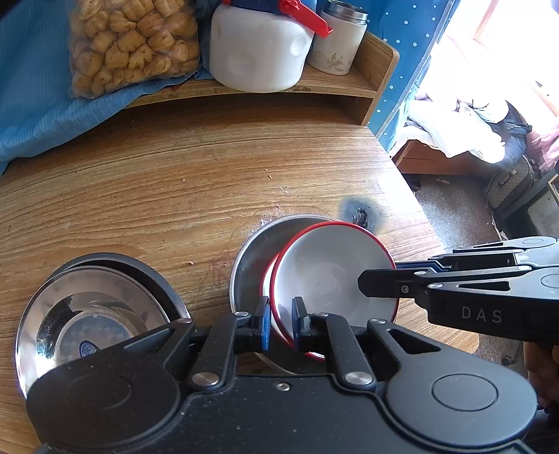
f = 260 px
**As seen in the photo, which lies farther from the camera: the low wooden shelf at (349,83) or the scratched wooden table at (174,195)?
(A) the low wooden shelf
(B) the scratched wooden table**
(A) the low wooden shelf

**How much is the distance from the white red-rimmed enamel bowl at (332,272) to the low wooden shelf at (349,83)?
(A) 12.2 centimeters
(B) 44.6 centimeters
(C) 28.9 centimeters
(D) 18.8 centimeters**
(C) 28.9 centimeters

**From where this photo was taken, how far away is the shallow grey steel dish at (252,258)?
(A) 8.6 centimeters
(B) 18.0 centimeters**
(B) 18.0 centimeters

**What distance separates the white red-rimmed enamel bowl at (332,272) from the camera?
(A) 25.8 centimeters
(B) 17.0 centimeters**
(B) 17.0 centimeters

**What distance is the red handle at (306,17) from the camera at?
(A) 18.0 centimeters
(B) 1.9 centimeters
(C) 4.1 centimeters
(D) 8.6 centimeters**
(A) 18.0 centimeters

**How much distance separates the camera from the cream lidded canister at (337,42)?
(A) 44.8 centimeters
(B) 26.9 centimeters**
(B) 26.9 centimeters

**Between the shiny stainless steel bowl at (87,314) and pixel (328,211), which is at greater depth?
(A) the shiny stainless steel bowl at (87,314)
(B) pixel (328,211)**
(B) pixel (328,211)

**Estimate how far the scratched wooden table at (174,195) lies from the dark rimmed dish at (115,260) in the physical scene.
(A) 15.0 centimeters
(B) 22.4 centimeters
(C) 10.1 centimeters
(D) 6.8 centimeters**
(C) 10.1 centimeters

